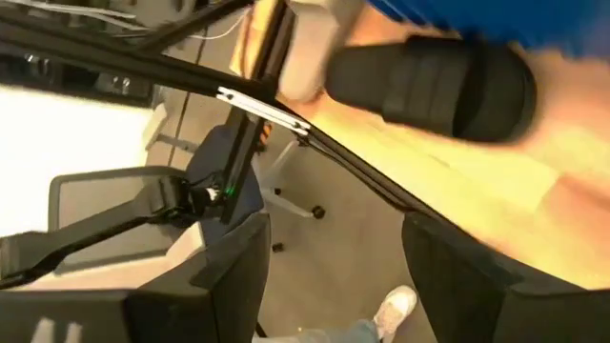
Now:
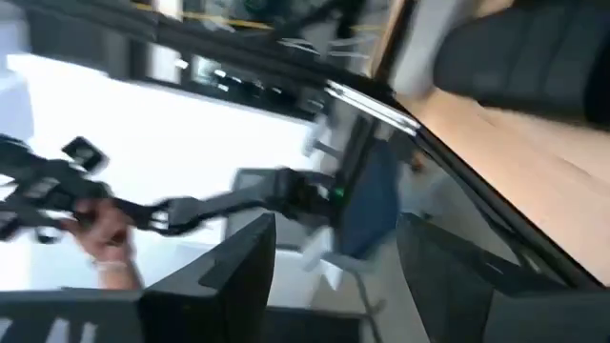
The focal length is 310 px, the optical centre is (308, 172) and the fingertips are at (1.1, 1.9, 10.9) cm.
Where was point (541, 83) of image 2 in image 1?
[428, 112]
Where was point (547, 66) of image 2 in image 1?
[431, 101]
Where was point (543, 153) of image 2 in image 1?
[418, 151]
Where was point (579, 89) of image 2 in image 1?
[451, 119]
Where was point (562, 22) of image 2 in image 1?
[437, 67]
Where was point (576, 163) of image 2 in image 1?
[439, 157]
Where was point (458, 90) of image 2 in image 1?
[355, 104]
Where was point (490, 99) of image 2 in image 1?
[393, 117]
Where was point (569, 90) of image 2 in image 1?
[444, 119]
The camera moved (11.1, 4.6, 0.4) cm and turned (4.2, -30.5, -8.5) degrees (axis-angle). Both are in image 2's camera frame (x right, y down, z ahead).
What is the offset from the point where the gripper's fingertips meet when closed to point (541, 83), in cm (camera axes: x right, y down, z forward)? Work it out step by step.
Match in image 1: (428, 112)
Lens distortion: small
With the camera's turn undone = (428, 112) rotated by (-4.2, 30.5, 8.5) degrees = (707, 155)
Disparity in x = 707 - 541 = 166 px
Pixels from centre = 707 - 308 = 399 px
Depth = (focal length * move right - pixels from centre * move ahead) / disparity = (310 * 11.1 - 399 * 0.4) / 166 = (3441 - 159.6) / 166 = 3281.4 / 166 = 19.8 cm
Right of the camera ~ 15.1 cm
Down from the camera ~ -5.8 cm
Offset = (right, down, depth) - fingertips = (15.1, -5.8, 19.8) - (1.1, 1.9, 10.9) = (14.0, -7.7, 8.9) cm
Between the fingers? no
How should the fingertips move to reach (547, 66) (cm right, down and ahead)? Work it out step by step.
Match in image 1: (431, 101)
Lens distortion: small
With the camera's turn undone = (431, 101) rotated by (-4.2, 30.5, 8.5) degrees = (716, 139)
Disparity in x = 716 - 547 = 169 px
Pixels from centre = 716 - 308 = 408 px
Depth = (focal length * move right - pixels from centre * move ahead) / disparity = (310 * 11.1 - 408 * 0.4) / 169 = (3441 - 163.2) / 169 = 3277.8 / 169 = 19.4 cm
Right of the camera ~ 15.2 cm
Down from the camera ~ -6.8 cm
Offset = (right, down, depth) - fingertips = (15.2, -6.8, 19.4) - (1.1, 1.9, 10.9) = (14.1, -8.7, 8.5) cm
Between the fingers? no
